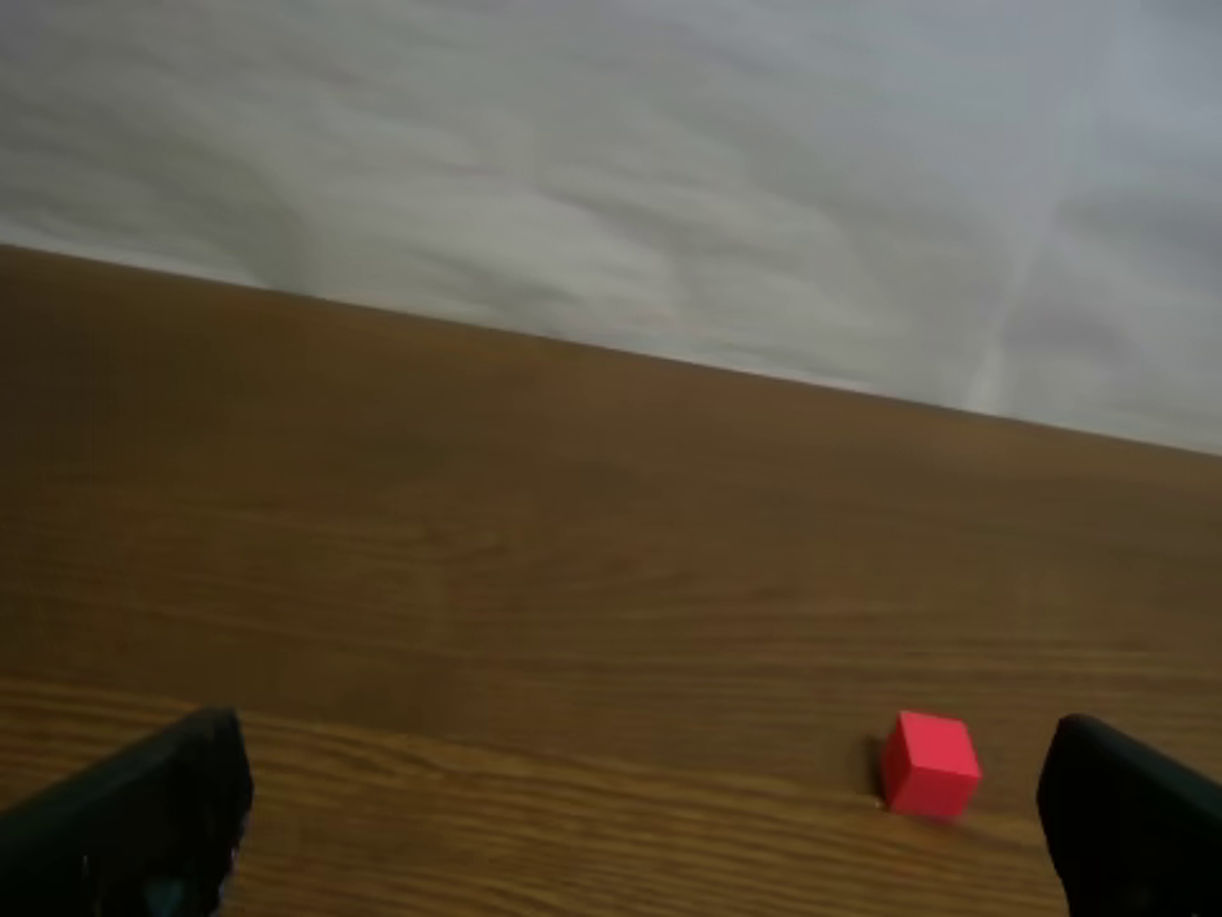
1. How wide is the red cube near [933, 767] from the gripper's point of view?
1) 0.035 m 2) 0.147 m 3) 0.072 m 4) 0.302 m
1
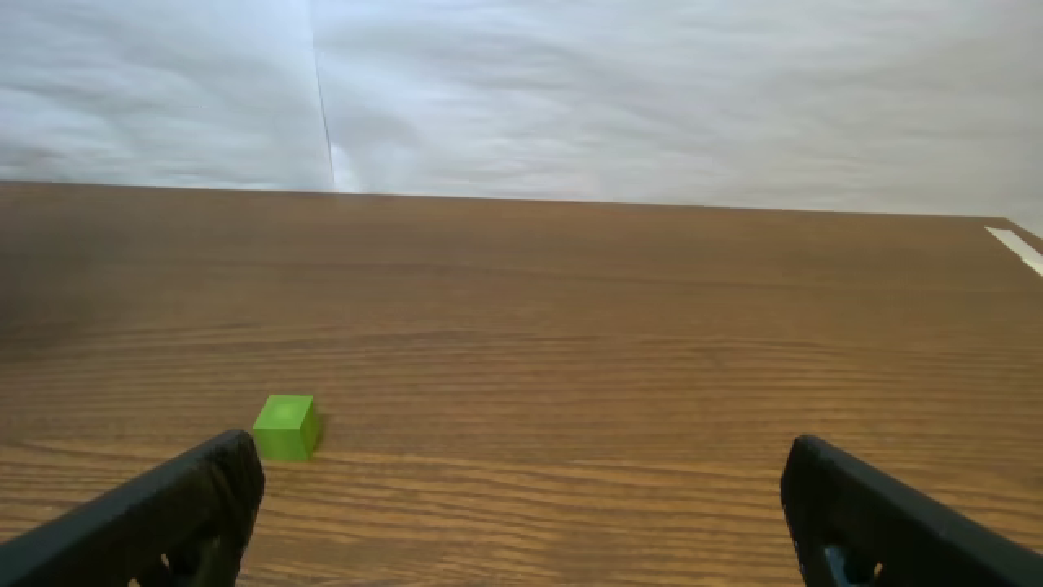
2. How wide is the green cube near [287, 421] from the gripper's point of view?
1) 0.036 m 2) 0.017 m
1
